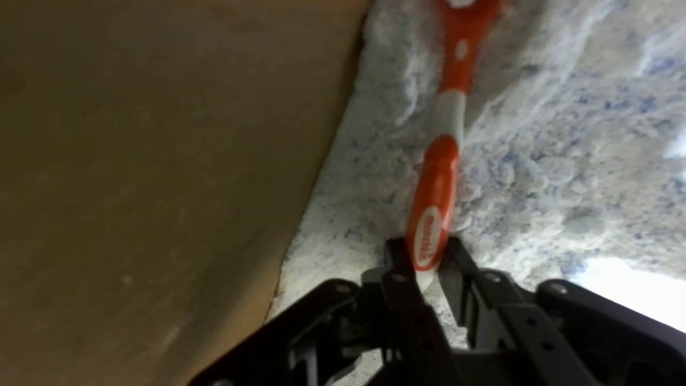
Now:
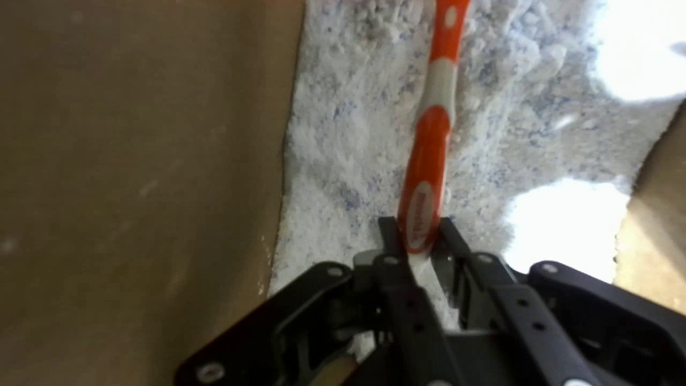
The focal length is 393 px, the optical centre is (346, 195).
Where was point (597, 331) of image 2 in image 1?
on the gripper
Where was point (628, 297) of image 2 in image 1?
on the gripper
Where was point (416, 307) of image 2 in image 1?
on the gripper
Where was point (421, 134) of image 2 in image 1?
moved
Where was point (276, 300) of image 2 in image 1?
on the gripper
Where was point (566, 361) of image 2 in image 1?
on the gripper
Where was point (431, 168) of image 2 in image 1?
moved
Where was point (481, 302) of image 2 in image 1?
on the gripper
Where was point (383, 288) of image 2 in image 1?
on the gripper
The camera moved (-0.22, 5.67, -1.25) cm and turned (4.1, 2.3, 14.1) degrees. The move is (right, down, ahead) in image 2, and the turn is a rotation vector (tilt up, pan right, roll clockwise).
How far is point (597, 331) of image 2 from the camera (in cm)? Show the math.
Same point in image 1: it moves with the camera, so can't triangulate
Depth ≈ 10.8 cm
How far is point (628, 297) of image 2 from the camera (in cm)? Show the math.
Same point in image 1: it moves with the camera, so can't triangulate
Depth ≈ 10.7 cm
